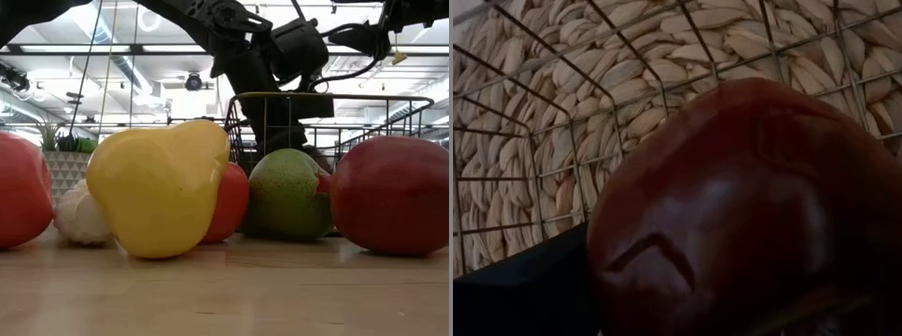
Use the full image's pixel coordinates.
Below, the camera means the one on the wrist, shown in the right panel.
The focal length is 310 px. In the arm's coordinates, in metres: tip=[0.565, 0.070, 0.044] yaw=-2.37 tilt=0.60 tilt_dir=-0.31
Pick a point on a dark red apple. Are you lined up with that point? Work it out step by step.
Dark red apple: at (766, 213)
Going straight down, the gripper lands at: (748, 221)
Offset right in the picture: about 0.016 m
Offset up in the picture: about 0.002 m
Picture right, in the arm's axes = (cos(yaw), sin(yaw)) = (cos(-2.37), sin(-2.37)) = (-0.717, -0.697)
Picture up, in the arm's axes = (-sin(yaw), cos(yaw)) = (0.697, -0.717)
Move = offset right * picture right + offset up * picture up = 0.016 * (-0.717, -0.697) + 0.002 * (0.697, -0.717) = (-0.010, -0.013) m
New position = tip + move = (0.565, 0.070) + (-0.010, -0.013) = (0.555, 0.057) m
Length of the move = sqrt((-0.010)^2 + (-0.013)^2) = 0.016 m
Lined up (within 0.02 m)? 0.016 < 0.02, so yes
